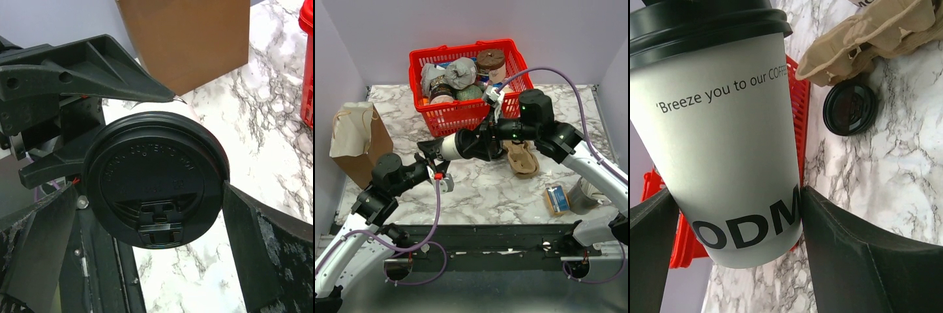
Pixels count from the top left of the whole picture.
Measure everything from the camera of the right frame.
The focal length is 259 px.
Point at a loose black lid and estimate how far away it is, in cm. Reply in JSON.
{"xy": [850, 109], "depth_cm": 43.3}
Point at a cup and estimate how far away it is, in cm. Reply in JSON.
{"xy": [716, 143], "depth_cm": 10.1}
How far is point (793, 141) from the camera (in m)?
0.126
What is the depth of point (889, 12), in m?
0.354
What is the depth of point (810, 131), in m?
0.536
